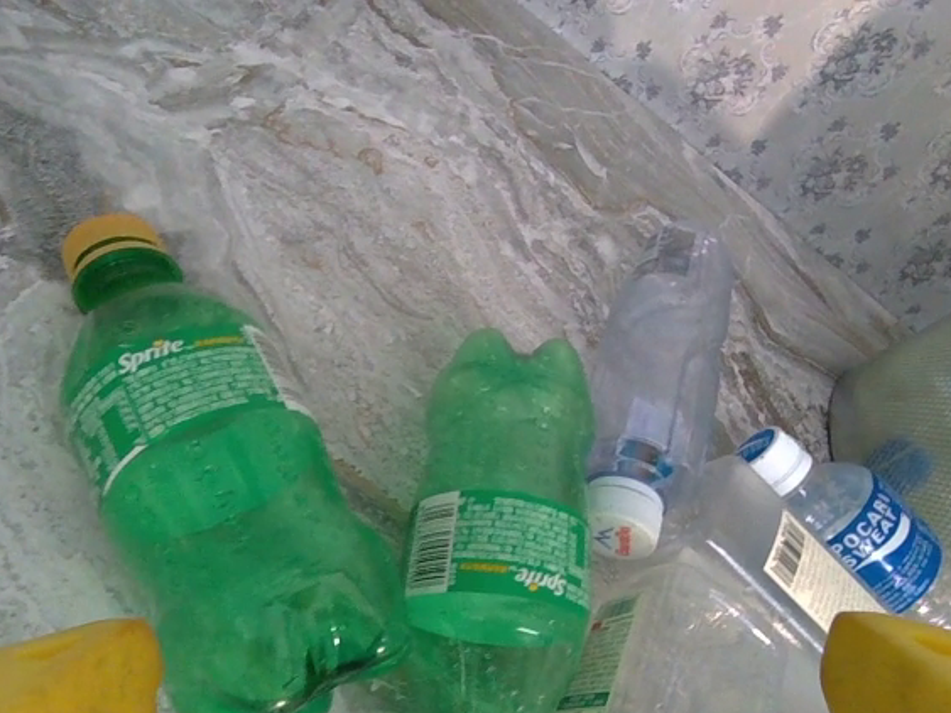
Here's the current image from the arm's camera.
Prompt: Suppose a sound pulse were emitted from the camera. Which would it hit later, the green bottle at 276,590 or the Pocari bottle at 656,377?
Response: The Pocari bottle

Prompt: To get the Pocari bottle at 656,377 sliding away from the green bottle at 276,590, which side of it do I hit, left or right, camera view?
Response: Left

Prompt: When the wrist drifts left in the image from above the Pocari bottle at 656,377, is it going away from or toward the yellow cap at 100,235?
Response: Toward

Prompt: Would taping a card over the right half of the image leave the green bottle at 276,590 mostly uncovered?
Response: Yes

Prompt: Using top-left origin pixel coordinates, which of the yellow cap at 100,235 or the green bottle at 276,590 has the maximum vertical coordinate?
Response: The green bottle

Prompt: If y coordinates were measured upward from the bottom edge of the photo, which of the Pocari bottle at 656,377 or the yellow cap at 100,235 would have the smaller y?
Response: The Pocari bottle

